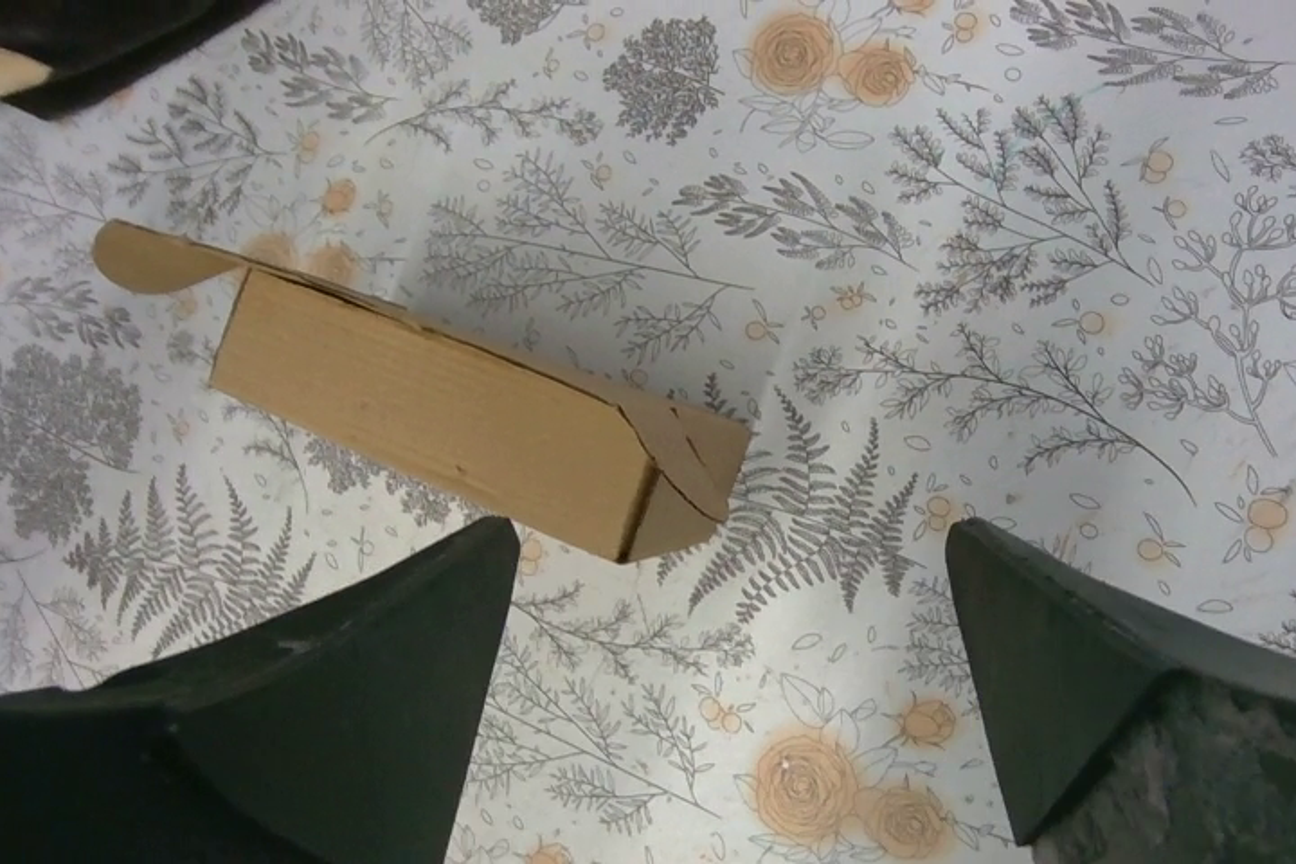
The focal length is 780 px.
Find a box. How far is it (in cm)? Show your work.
Position in the image: (450, 423)
Edge pixels: (382, 463), (429, 323)
Size in the image = sqrt((429 - 382)^2 + (463 - 323)^2) = 148 px
Actual size ≈ 5.1 cm
Depth = focal length * actual size / size in the image = 780 * 5.1 / 148 = 26.9 cm
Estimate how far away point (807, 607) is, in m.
0.318
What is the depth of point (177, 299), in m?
0.414
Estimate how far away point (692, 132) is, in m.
0.354
